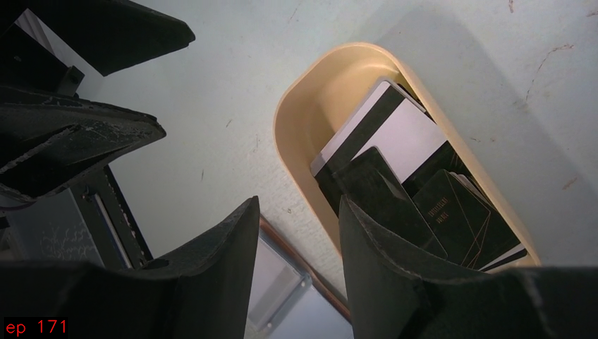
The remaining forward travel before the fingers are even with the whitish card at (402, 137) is 56 millimetres.
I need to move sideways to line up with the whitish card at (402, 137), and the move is 65 millimetres to the right.
